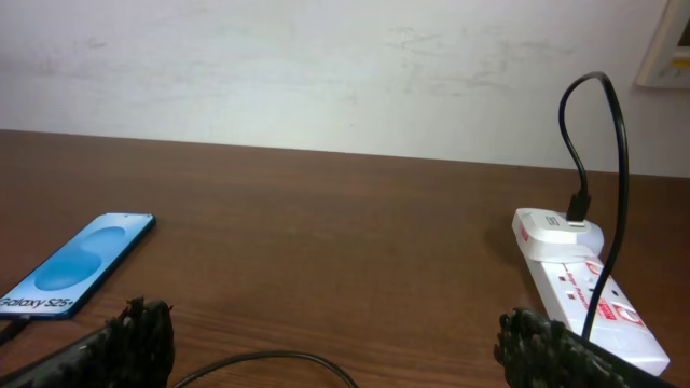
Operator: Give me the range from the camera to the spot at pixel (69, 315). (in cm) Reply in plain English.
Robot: Seen from the camera, the spot at pixel (69, 315) lies at a depth of 30.4 cm.
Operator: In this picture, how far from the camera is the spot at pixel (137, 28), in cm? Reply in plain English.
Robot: The depth of the spot at pixel (137, 28) is 58.6 cm.
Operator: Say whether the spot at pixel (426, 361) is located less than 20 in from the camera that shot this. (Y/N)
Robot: Y.
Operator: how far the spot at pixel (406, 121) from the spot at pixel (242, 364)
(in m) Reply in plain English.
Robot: The distance separating the spot at pixel (406, 121) and the spot at pixel (242, 364) is roughly 0.452 m.
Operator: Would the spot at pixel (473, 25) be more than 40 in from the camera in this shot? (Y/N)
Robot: N.
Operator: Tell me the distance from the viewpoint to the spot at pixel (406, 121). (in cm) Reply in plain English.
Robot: In camera coordinates, the spot at pixel (406, 121) has a depth of 59.2 cm.
